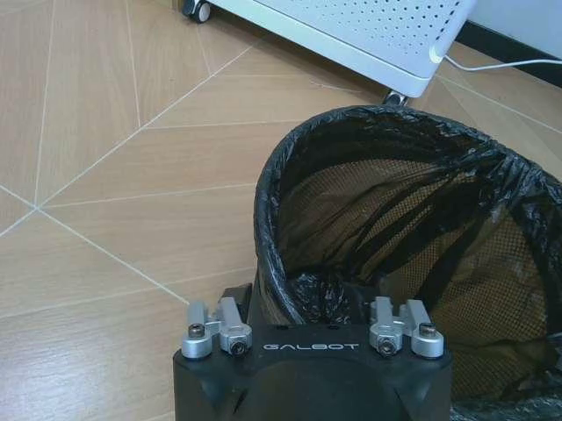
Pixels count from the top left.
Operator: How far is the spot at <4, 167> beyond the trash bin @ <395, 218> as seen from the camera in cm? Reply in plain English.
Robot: In this image, the spot at <4, 167> is behind the trash bin @ <395, 218> by roughly 13.0 centimetres.
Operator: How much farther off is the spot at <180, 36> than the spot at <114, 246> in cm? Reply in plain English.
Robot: The difference in camera distance, the spot at <180, 36> minus the spot at <114, 246>, is 29.8 centimetres.
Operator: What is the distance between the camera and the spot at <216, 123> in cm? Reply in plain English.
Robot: The distance from the camera to the spot at <216, 123> is 61.3 centimetres.
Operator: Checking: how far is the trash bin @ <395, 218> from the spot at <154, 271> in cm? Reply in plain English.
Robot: Straight-line distance, the trash bin @ <395, 218> to the spot at <154, 271>: 29.6 centimetres.
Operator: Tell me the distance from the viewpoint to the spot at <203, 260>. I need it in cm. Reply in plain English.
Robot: From where the picture was taken, the spot at <203, 260> is about 45.6 centimetres away.
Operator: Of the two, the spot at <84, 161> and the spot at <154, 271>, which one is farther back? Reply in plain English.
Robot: Depth comparison of the spot at <84, 161> and the spot at <154, 271>: the farther is the spot at <84, 161>.
